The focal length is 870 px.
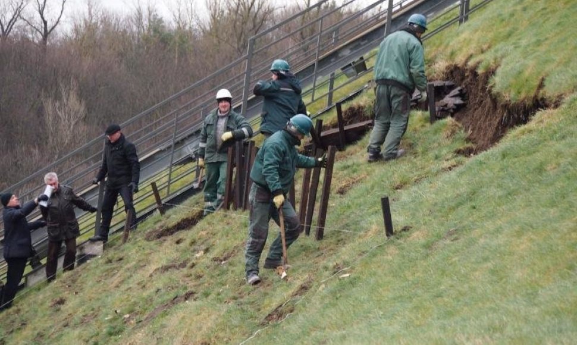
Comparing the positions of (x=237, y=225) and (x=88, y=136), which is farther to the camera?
(x=88, y=136)

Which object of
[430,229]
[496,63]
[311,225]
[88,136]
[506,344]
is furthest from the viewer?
[88,136]

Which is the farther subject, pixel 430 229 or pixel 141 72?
pixel 141 72

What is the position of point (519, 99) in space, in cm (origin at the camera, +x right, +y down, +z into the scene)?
(332, -106, 1255)

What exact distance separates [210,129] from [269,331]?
5.61 meters

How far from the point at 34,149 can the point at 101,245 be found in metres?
37.2

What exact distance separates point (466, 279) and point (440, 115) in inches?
271

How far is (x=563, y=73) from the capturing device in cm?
1208

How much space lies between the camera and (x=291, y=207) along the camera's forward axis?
33.6ft

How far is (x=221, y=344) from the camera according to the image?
899 cm

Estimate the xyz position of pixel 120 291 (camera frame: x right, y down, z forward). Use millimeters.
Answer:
(-2370, 1674, 12281)

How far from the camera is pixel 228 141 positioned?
1352 centimetres

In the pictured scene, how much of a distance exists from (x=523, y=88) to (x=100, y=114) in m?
45.9

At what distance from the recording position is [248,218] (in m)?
12.8

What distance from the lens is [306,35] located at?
43.6 m

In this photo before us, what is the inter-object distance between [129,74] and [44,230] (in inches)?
1722

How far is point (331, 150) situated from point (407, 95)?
2.53 metres

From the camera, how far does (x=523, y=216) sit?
27.6 feet

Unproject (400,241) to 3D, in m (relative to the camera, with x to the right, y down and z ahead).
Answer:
(1.21, 0.74, 9.43)

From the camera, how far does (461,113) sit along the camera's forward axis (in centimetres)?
1403

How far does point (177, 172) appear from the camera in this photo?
76.3ft

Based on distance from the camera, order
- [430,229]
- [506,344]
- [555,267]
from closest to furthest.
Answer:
[506,344], [555,267], [430,229]

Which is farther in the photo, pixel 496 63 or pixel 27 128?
pixel 27 128
